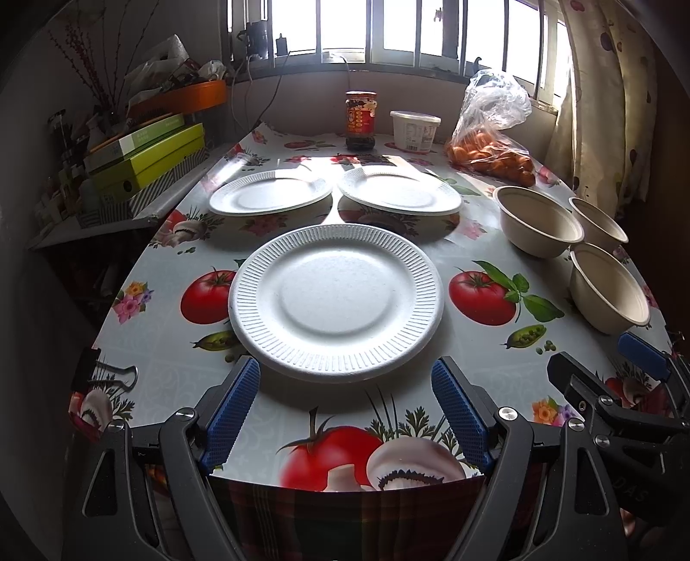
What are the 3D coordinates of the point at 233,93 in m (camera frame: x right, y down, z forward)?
(-0.330, -0.589, 0.587)

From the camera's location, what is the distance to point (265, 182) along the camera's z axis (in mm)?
387

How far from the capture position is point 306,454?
5.13 inches

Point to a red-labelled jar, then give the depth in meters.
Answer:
(360, 119), 0.475 meters

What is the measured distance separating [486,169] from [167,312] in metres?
0.599

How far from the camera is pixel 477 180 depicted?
430 millimetres

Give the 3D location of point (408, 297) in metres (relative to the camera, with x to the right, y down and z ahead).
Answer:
(0.054, 0.007, 0.212)

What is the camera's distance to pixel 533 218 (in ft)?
0.959

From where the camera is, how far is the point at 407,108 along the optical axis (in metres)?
0.624

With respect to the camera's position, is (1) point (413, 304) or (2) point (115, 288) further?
(2) point (115, 288)

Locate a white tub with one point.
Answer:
[415, 130]

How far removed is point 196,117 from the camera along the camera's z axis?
509 mm

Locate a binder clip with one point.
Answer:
(108, 373)

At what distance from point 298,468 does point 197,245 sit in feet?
0.869

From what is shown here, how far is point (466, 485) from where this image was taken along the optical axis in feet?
0.357

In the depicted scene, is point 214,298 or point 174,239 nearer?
point 214,298

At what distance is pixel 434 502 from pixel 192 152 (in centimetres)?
74.0

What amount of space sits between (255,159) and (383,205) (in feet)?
1.165

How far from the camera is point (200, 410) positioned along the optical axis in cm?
7.3

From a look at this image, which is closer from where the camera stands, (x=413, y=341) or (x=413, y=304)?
(x=413, y=341)
